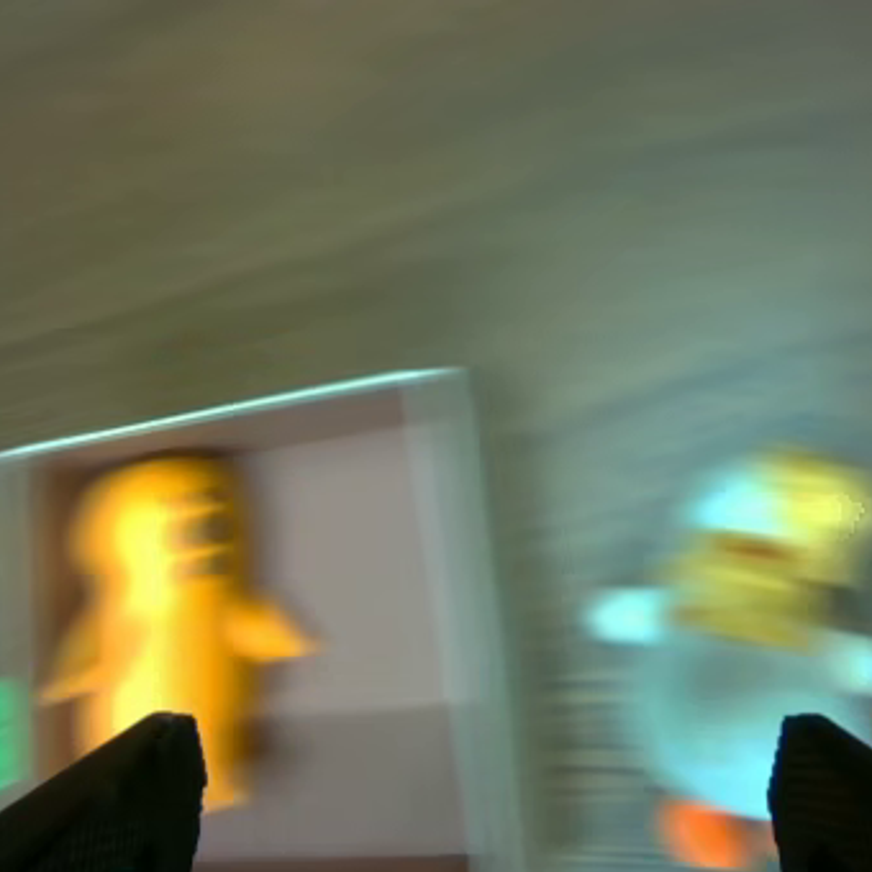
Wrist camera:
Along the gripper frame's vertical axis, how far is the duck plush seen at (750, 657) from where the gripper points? 114 mm down
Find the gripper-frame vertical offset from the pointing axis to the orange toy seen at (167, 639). 132 mm down
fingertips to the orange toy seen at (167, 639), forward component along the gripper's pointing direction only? about 198 mm
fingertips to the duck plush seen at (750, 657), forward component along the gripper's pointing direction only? about 166 mm
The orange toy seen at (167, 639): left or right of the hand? left
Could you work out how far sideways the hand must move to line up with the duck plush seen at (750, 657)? 97 mm right
